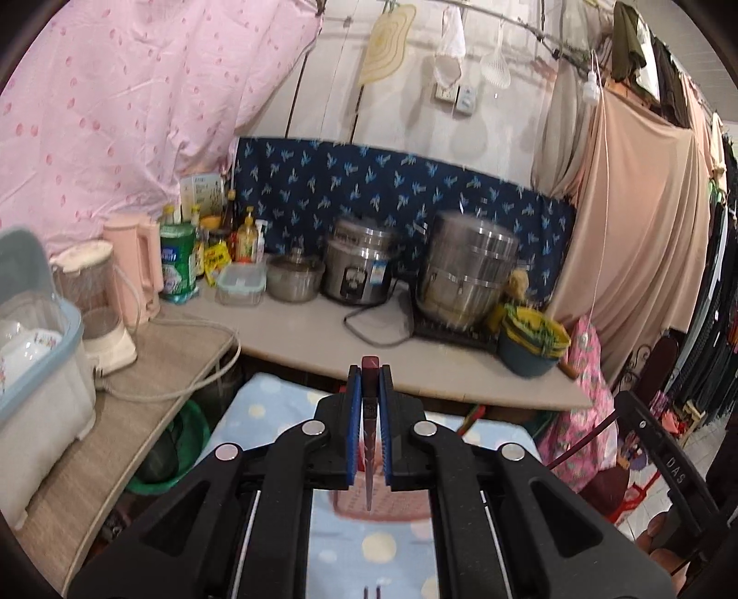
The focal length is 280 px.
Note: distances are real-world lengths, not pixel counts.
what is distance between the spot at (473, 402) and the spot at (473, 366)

134 millimeters

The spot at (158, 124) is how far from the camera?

509 millimeters

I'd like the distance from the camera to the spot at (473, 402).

641 millimeters

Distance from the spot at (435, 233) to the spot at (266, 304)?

538 millimeters

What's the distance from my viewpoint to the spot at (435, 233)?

789 millimeters

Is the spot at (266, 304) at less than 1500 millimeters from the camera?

Yes

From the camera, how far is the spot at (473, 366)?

751 millimeters

